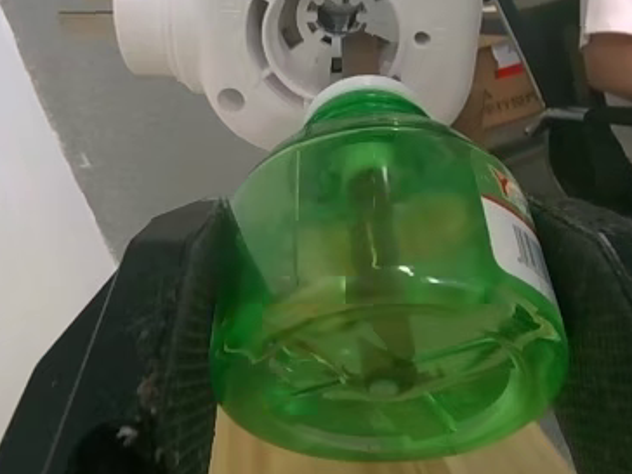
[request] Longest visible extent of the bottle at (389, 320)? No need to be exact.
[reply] 0.06 m
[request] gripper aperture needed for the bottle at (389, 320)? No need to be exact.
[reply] 0.04 m
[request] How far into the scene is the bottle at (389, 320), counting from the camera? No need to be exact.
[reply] 0.08 m
